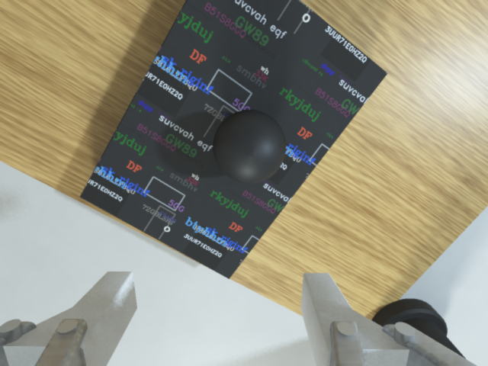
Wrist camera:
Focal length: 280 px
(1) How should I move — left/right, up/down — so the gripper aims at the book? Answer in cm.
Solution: The move is 1.8 cm to the left and 8.0 cm up.
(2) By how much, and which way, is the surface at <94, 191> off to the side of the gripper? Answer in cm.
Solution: Approximately 12.7 cm to the left.
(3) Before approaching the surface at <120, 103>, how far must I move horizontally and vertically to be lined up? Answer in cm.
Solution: Move 10.9 cm to the left and 6.6 cm up.
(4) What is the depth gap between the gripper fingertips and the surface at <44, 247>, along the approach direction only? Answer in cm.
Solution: Close to 18.5 cm.
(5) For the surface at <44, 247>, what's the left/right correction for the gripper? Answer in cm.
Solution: 21.2 cm to the left or so.
